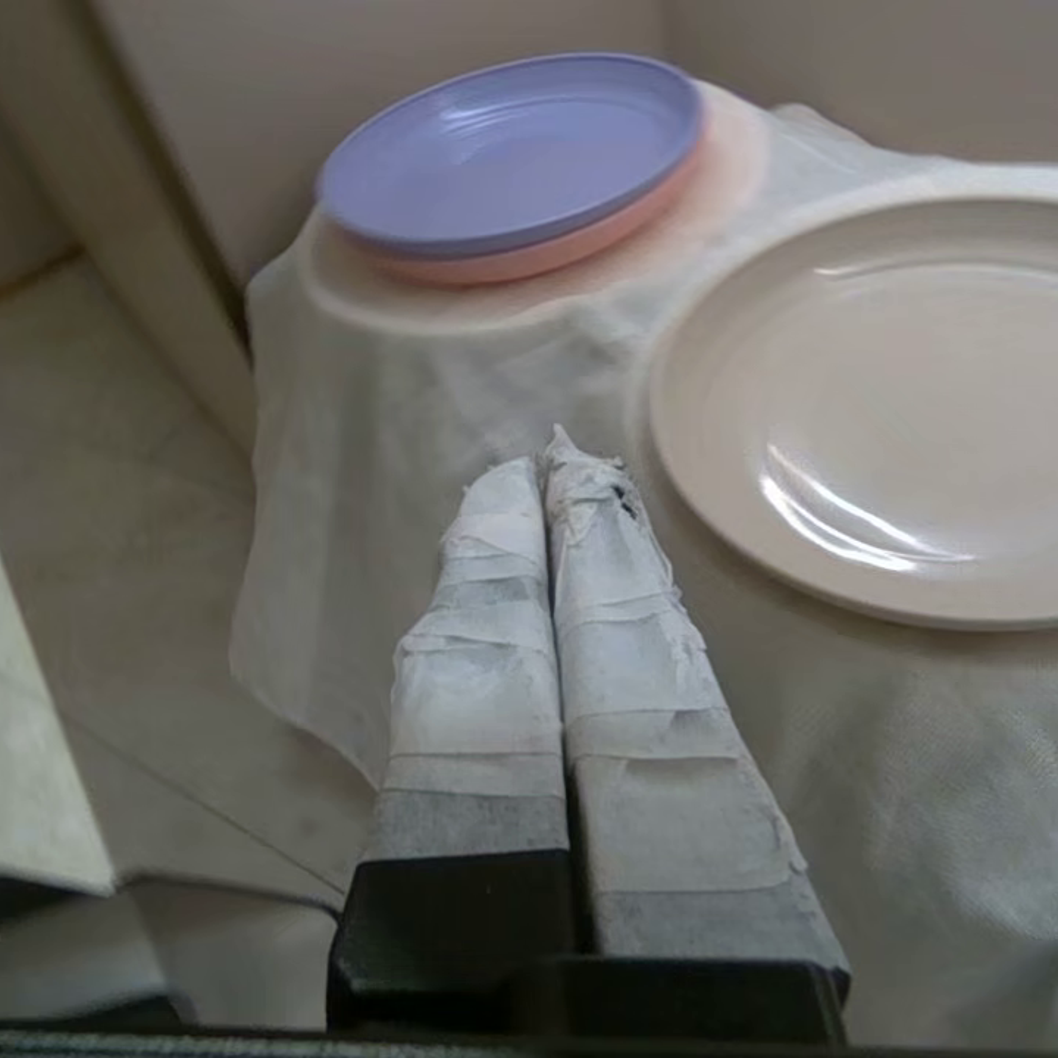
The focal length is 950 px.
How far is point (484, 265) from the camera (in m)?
0.429
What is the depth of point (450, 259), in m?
0.431
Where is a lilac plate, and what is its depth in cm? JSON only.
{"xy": [523, 149], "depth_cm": 52.3}
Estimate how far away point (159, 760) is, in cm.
96.9
